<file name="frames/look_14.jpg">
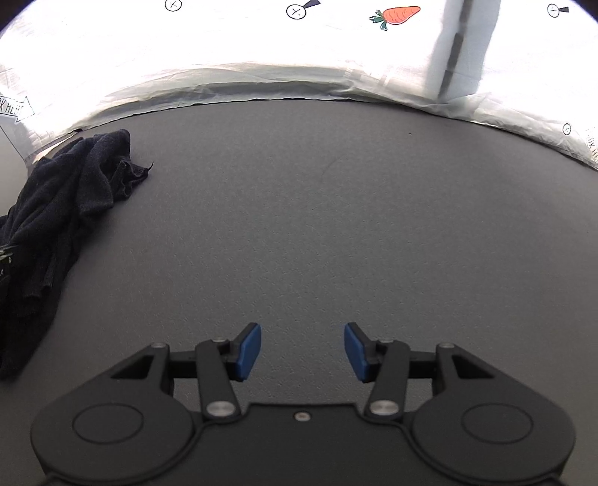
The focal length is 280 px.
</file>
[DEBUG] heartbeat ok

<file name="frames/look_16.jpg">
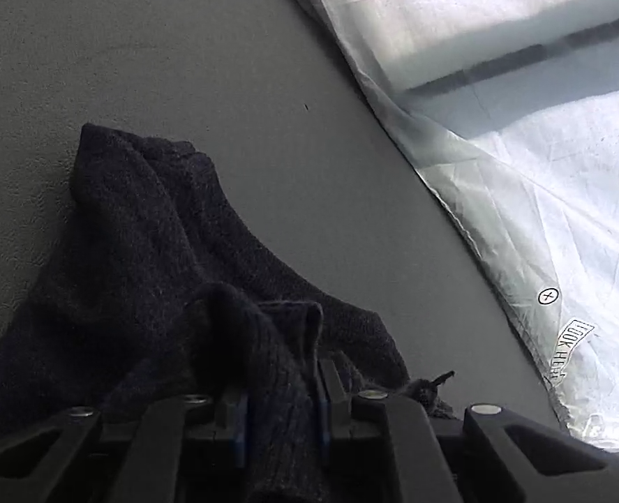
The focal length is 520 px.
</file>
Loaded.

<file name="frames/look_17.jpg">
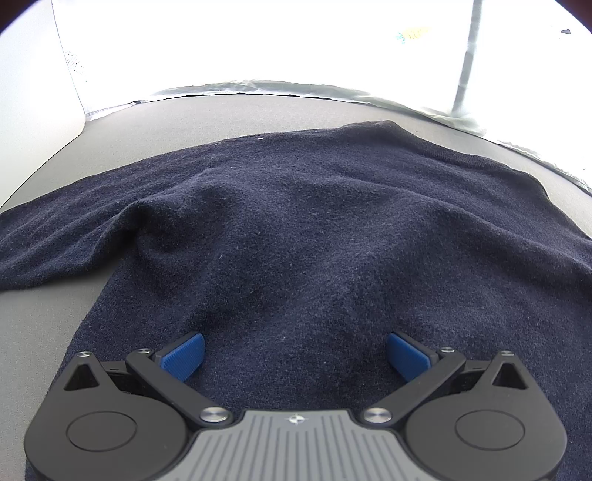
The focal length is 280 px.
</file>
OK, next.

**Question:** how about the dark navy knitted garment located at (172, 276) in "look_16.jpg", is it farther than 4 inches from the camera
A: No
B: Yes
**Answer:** B

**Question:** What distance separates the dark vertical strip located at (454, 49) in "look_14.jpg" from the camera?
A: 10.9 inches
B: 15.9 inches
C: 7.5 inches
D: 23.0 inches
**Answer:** A

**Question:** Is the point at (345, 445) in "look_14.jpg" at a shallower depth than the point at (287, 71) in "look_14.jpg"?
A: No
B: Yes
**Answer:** B

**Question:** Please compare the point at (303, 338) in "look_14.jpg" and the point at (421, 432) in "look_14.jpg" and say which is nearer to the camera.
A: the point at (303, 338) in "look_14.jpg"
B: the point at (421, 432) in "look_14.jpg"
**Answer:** B

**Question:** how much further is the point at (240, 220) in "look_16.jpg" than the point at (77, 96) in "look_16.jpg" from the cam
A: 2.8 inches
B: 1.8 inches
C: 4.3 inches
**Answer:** B

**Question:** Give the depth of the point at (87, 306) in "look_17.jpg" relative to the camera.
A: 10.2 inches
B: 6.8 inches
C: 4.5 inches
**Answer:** B

